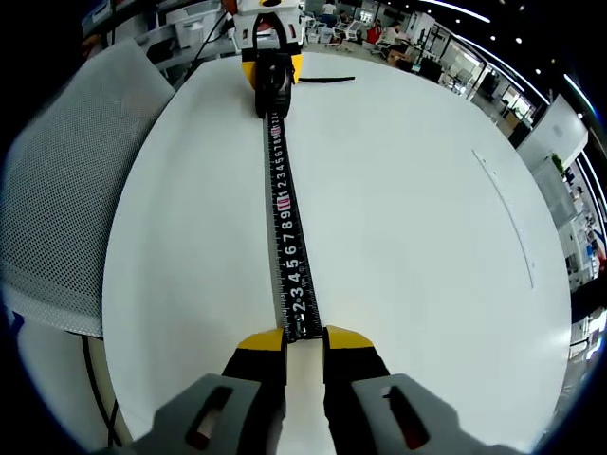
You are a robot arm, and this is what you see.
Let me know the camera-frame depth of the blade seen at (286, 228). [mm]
149mm.
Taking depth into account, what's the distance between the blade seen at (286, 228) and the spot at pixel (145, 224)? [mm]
138mm.
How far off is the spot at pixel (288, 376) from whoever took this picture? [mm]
112mm.
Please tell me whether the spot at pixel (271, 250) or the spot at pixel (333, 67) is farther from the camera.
The spot at pixel (333, 67).
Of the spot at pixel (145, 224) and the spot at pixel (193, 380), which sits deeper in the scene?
The spot at pixel (145, 224).
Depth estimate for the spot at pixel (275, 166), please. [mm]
176mm.
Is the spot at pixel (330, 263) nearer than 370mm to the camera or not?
Yep.
